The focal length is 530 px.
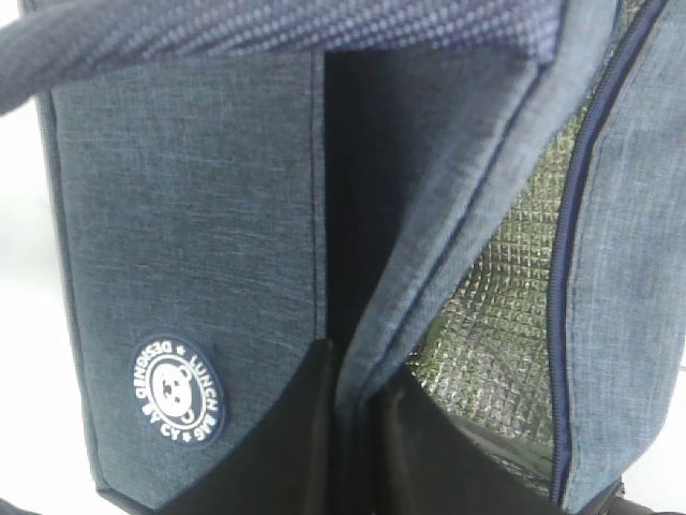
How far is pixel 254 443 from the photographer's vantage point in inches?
3.07

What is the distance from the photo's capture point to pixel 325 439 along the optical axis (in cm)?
8.3

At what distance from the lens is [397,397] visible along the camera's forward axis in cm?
9.1

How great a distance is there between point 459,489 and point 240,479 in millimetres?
28

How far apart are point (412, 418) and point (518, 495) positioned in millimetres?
22

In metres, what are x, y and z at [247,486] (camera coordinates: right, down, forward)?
(-0.012, 0.031, 0.067)

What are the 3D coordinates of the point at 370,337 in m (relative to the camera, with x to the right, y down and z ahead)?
(0.005, 0.017, 0.094)

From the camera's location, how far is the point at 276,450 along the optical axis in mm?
76

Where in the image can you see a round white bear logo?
(178,390)

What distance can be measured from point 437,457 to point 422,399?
0.017 meters

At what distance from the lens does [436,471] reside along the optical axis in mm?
70

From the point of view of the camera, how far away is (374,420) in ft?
0.294

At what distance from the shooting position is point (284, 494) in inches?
2.55

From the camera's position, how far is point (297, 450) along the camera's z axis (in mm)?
76
